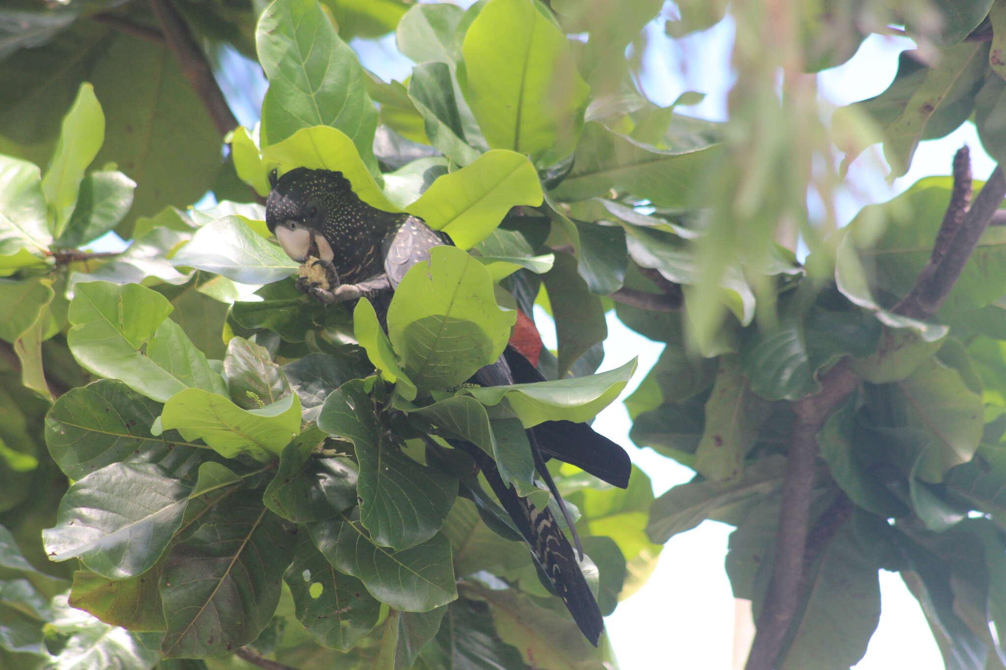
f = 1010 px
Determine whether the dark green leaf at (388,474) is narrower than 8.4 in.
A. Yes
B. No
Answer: A. Yes
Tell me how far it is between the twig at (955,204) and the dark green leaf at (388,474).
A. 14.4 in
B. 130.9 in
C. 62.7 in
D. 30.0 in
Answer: D. 30.0 in
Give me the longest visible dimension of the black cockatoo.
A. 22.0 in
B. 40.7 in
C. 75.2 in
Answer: A. 22.0 in
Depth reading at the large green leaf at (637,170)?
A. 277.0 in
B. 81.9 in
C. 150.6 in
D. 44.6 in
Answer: D. 44.6 in
